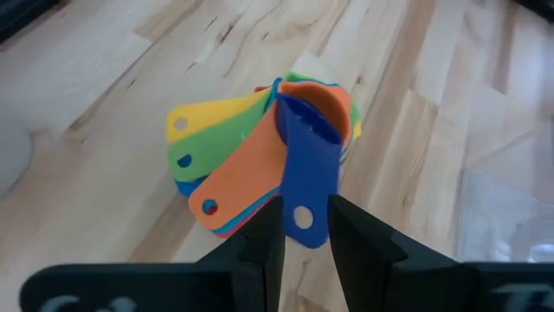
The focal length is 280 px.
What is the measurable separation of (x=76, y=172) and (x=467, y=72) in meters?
0.461

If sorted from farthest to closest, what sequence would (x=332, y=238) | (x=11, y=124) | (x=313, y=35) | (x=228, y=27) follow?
(x=313, y=35), (x=228, y=27), (x=11, y=124), (x=332, y=238)

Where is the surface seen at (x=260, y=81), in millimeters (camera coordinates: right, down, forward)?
(-20, -80, 292)

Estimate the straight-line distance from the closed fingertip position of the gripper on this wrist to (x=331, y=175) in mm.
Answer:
46

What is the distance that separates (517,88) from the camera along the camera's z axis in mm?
385

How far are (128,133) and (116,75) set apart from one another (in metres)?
0.061

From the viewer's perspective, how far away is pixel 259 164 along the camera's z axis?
182mm

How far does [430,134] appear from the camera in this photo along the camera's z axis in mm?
319

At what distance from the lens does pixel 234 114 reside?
0.196 metres

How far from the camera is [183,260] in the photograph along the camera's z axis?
216 millimetres

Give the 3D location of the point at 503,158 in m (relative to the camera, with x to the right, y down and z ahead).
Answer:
(0.267, -0.001, 0.331)

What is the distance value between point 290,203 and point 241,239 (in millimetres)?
60

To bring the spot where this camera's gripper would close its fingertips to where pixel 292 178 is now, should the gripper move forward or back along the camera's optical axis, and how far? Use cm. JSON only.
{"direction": "forward", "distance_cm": 2.9}

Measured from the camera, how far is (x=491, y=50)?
0.404m

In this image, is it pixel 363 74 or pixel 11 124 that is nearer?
pixel 11 124

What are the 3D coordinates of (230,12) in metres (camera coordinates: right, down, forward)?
(-0.056, -0.166, 0.317)

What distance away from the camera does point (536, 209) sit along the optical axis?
1.030ft

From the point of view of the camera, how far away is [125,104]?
0.820 feet

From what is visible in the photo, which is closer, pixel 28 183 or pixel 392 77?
pixel 28 183

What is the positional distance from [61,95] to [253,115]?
0.584 feet

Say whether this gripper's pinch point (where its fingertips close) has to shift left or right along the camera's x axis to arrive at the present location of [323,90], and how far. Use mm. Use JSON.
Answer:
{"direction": "right", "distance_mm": 22}

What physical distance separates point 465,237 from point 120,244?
316 millimetres

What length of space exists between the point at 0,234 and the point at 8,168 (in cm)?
4.6

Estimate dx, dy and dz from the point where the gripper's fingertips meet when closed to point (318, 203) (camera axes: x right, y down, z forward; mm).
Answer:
(9, 2, 24)

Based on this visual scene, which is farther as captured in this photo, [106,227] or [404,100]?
[404,100]

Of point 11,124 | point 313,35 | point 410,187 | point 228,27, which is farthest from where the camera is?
point 313,35

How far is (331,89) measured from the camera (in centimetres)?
21.1
